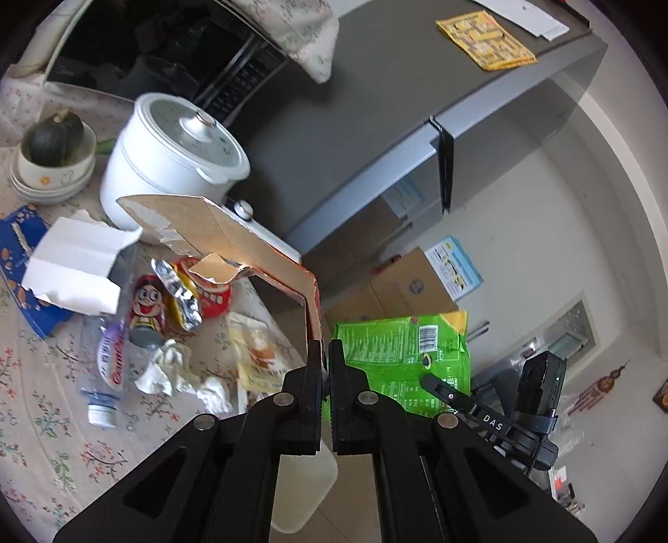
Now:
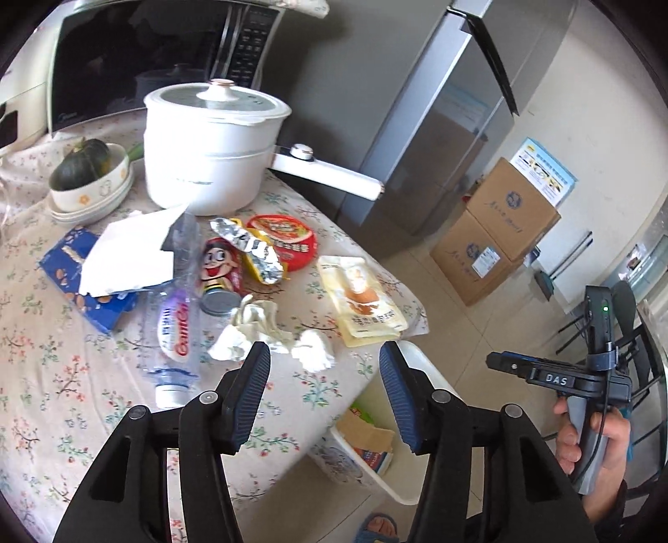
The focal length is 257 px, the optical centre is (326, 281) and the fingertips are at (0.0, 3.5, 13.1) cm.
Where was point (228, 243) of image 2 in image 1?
[161, 284]
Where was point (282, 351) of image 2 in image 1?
[190, 392]
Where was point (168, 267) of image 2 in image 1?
[116, 302]
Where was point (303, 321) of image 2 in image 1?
[208, 367]
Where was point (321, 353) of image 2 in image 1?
[221, 398]
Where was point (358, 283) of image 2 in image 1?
[259, 342]
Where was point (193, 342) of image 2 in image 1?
[123, 371]
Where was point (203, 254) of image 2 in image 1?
[138, 286]
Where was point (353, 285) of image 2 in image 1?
[255, 343]
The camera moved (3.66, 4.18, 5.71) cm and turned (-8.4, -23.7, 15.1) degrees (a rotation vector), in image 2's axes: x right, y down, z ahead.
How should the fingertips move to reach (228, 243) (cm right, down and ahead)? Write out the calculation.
Same point in image 1: (161, 284)
Lens distortion: too large to triangulate
Estimated depth ≈ 29.3 cm
Right of the camera ≈ -11.9 cm
Down from the camera ≈ -4.7 cm
Offset = (right, down, depth) − fingertips = (-11.9, -4.7, 29.3) − (0.0, 3.5, 13.1) = (-11.9, -8.2, 16.2) cm
If I closed now, would that point be between the fingertips? no
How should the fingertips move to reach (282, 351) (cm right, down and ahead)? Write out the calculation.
Same point in image 1: (190, 392)
Lens distortion: too large to triangulate
Estimated depth ≈ 26.6 cm
Right of the camera ≈ -4.8 cm
Down from the camera ≈ 7.5 cm
Offset = (right, down, depth) − fingertips = (-4.8, 7.5, 26.6) − (0.0, 3.5, 13.1) = (-4.8, 4.0, 13.5) cm
If I closed now, would that point be between the fingertips? no
